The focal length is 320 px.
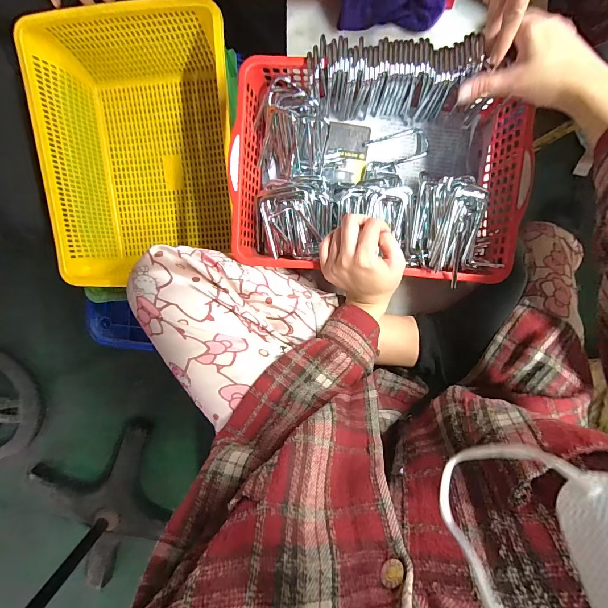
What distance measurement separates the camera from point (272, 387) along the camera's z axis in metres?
0.40

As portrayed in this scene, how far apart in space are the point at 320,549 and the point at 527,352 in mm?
373

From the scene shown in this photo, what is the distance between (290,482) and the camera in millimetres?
241

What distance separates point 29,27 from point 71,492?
4.806ft

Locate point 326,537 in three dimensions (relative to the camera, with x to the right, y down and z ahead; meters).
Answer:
(0.016, 0.162, 0.226)

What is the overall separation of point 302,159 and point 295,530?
447 millimetres

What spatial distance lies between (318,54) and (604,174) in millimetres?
335

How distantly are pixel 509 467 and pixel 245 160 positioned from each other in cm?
43.2

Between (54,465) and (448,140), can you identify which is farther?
(54,465)

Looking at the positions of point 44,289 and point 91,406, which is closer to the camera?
point 44,289

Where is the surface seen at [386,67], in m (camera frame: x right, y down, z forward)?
(0.098, -0.283, 0.387)

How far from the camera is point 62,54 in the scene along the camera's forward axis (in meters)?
0.50

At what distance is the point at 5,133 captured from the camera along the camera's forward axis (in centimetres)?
64.7

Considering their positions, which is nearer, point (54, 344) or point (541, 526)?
point (541, 526)

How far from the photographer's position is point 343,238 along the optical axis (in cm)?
37.9

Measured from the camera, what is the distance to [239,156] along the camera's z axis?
1.352 ft

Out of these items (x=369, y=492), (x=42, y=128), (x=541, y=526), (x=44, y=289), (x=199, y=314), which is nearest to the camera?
(x=541, y=526)

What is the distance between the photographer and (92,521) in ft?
3.43

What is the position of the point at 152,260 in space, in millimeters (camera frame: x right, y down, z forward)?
(-190, -54, 403)

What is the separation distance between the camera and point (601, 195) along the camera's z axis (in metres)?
0.32

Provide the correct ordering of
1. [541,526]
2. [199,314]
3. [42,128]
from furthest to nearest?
[42,128]
[199,314]
[541,526]

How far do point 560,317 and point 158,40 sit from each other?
0.75m

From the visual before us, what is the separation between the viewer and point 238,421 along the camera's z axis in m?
0.40
